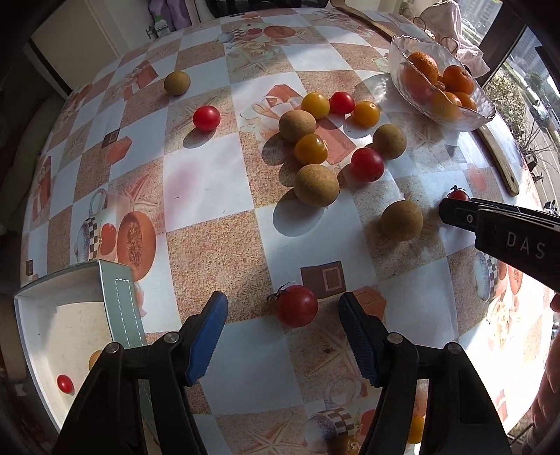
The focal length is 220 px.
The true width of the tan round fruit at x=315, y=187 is 2.6 centimeters.
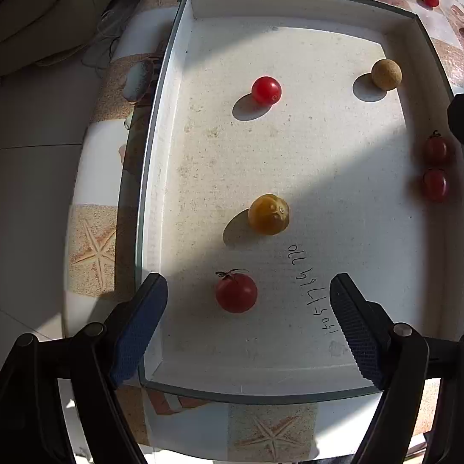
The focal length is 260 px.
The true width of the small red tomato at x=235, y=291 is 2.3 centimeters.
